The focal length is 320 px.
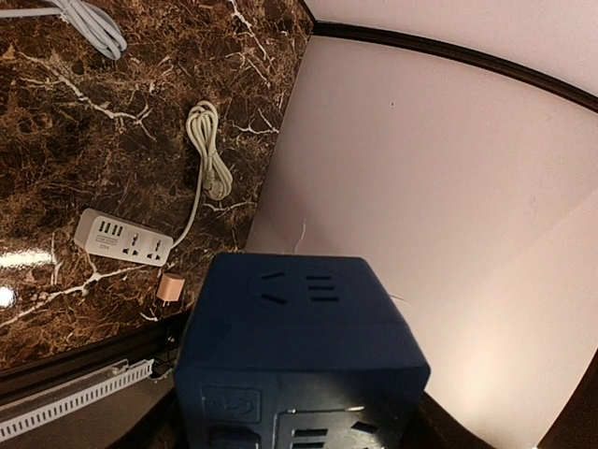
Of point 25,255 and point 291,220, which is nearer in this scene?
point 25,255

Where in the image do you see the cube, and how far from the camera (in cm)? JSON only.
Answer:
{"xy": [299, 318], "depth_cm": 7.8}

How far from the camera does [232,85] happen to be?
20.37 inches

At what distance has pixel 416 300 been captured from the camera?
27.17 inches

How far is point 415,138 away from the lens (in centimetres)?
68.5

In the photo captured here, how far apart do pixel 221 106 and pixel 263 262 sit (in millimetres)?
477

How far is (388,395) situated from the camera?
66 millimetres

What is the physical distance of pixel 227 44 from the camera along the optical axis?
18.29 inches

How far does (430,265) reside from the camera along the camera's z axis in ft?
2.224

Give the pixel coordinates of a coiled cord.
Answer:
[207,150]

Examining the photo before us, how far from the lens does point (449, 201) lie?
659mm

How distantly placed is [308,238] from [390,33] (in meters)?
0.557

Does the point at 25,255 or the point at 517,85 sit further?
the point at 517,85

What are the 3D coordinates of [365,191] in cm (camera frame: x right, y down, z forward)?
(17.5, -8.0, 73.2)

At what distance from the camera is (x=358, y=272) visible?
10.0 cm

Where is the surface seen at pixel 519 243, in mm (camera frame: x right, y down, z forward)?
(516, 40, 595)

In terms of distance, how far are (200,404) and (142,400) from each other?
64.4 centimetres

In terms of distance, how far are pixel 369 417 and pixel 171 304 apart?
56.2 centimetres
